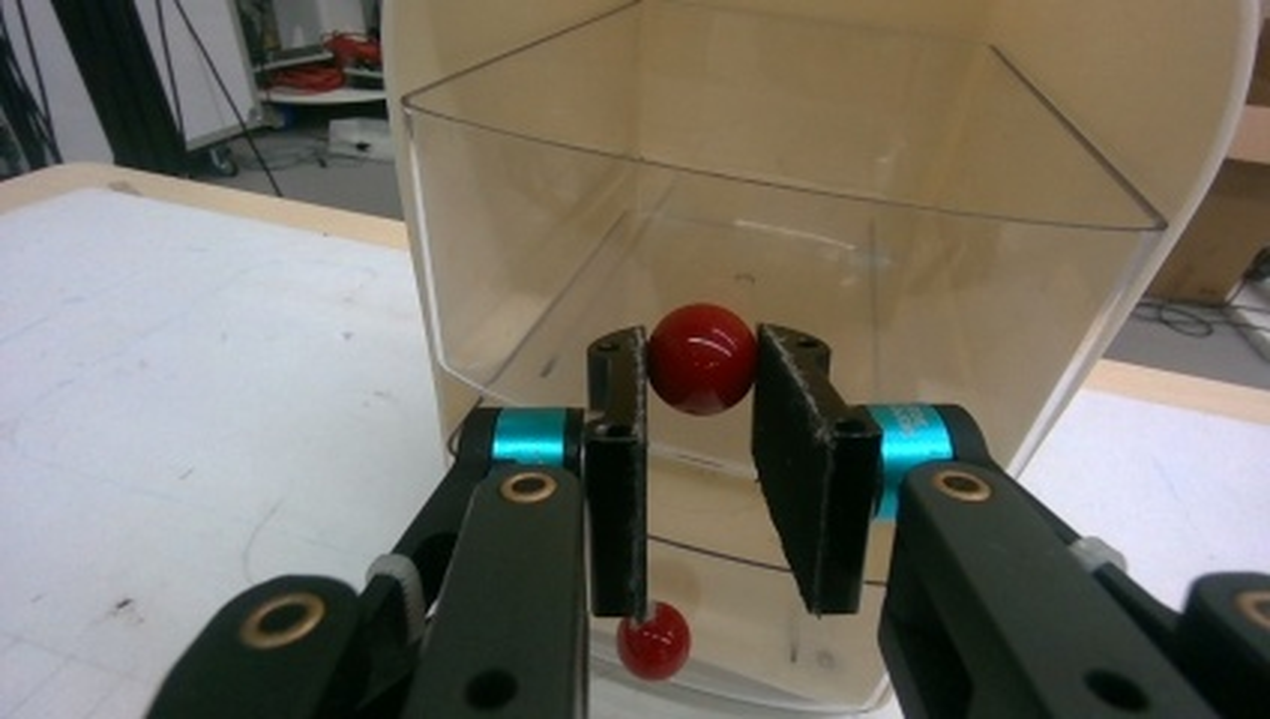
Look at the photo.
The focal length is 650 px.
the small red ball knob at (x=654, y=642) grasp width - 0.017m.
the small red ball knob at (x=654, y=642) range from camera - 0.146m.
